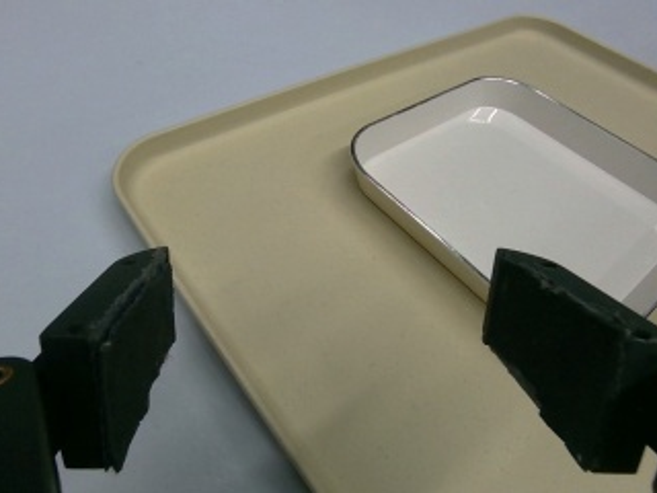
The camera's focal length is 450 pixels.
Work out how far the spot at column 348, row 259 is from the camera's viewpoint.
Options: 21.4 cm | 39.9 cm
21.4 cm

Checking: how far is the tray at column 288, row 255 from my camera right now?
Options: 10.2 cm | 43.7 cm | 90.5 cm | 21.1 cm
21.1 cm

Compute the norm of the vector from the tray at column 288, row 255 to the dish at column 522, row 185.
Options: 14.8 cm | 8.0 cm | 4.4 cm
14.8 cm

